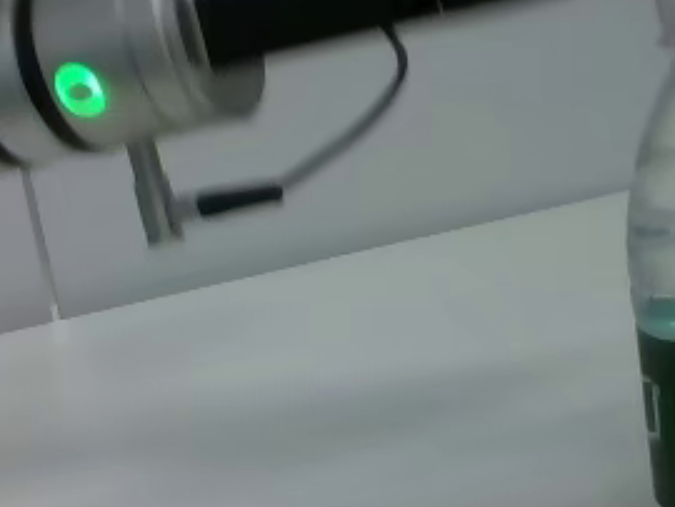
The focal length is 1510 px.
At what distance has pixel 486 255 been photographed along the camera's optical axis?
2.682ft

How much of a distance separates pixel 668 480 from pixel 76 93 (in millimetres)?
194

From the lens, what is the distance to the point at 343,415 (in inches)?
24.30

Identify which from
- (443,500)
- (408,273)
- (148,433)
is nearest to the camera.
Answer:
(443,500)

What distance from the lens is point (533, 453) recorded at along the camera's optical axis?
0.552 metres

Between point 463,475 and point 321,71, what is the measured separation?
354mm

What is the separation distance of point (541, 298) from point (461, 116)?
0.175m

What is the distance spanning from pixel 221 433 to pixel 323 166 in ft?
0.885

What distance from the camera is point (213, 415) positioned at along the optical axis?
640 millimetres

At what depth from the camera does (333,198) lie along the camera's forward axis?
862 millimetres

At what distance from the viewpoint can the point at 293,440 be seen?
1.965 ft

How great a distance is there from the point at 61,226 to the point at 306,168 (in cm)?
13.6

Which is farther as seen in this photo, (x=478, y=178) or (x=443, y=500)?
(x=478, y=178)

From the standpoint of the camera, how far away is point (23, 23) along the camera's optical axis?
0.416 meters

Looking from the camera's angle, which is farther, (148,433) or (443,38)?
(443,38)

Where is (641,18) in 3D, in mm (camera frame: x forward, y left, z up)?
(884, -180, 139)

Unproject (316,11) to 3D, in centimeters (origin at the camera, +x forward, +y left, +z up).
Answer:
(39.2, 0.6, 6.3)

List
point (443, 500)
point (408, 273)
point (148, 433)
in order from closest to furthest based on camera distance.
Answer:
point (443, 500), point (148, 433), point (408, 273)

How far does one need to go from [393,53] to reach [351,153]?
0.202ft

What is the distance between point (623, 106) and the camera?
0.895 m

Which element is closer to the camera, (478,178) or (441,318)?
(441,318)

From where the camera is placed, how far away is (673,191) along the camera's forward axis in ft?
1.289

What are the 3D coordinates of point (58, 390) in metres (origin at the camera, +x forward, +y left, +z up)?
(0.703, 0.126, -0.062)
